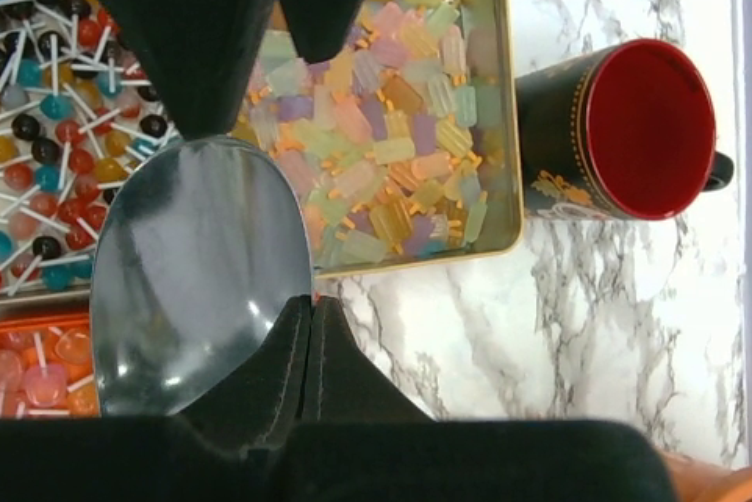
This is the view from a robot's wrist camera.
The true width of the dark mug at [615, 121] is 11.6 centimeters.
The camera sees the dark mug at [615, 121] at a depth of 37.2 centimeters.
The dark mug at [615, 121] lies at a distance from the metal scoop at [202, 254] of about 30.3 centimeters.
